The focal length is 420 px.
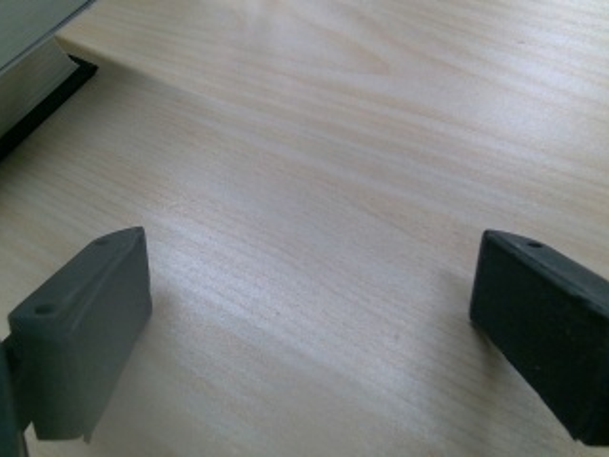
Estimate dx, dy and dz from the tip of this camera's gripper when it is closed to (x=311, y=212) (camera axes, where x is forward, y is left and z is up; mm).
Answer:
(4, -1, 11)

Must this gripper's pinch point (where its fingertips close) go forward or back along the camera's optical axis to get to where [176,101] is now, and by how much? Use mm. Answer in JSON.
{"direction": "forward", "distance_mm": 22}

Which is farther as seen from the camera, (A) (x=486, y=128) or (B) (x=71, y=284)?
(A) (x=486, y=128)

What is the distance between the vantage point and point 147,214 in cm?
11.4

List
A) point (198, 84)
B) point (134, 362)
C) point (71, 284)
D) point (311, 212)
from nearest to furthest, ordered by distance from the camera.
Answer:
point (71, 284), point (134, 362), point (311, 212), point (198, 84)

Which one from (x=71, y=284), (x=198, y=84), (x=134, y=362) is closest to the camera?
(x=71, y=284)

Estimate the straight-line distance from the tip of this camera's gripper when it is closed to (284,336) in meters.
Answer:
0.024

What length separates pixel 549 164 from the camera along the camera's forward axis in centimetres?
13.0

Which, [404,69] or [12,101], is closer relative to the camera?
[12,101]

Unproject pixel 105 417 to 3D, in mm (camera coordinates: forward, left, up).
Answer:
(88, 44, -42)

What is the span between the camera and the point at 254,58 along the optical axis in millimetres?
146

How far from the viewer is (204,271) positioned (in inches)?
4.19

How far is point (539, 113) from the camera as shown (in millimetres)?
141

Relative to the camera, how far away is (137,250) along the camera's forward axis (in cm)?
8.0

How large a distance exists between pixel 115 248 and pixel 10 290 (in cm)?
4.9

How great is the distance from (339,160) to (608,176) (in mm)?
80

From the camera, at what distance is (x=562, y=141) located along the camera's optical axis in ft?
0.443

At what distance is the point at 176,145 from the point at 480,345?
0.101 m

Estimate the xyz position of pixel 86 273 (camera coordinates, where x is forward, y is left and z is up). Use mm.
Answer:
(67, 37, -8)

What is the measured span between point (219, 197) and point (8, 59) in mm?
59

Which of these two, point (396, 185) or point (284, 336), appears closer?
point (284, 336)

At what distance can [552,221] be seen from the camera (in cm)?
12.1

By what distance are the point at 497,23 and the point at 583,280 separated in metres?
0.129

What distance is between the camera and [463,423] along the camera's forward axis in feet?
0.307

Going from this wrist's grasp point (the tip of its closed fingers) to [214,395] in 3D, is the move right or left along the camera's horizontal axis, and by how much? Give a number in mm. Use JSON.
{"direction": "left", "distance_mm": 21}

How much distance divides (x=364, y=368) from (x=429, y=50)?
0.116 metres

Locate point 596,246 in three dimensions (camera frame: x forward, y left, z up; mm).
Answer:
(118, -79, -5)
